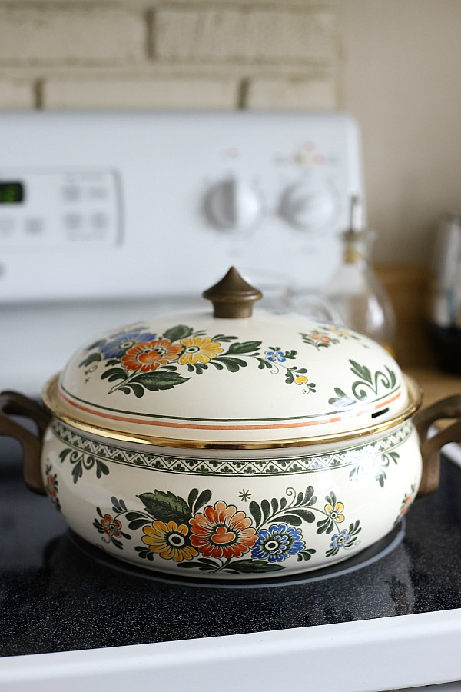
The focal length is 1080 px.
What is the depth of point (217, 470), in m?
0.694
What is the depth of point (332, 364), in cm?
74.0
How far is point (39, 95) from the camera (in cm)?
122.7
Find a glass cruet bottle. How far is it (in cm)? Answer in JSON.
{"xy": [362, 286], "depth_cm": 113.7}
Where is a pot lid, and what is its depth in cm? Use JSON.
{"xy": [231, 379], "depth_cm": 71.4}
